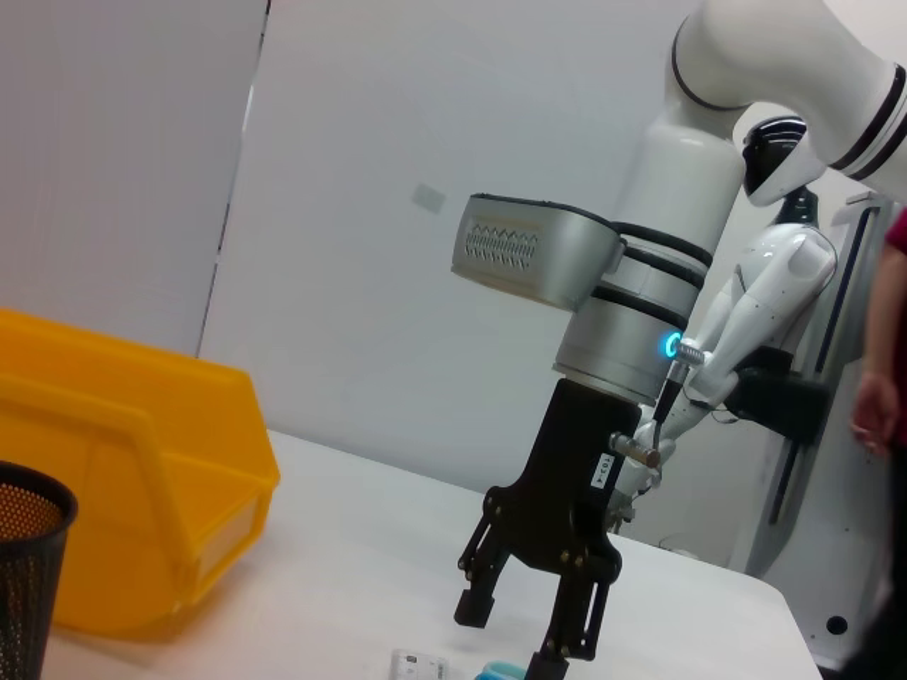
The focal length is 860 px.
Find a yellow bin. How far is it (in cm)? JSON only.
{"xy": [129, 496], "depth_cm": 41.9}
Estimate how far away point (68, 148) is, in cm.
86.4
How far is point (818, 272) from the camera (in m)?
1.784
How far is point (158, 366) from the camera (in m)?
0.539
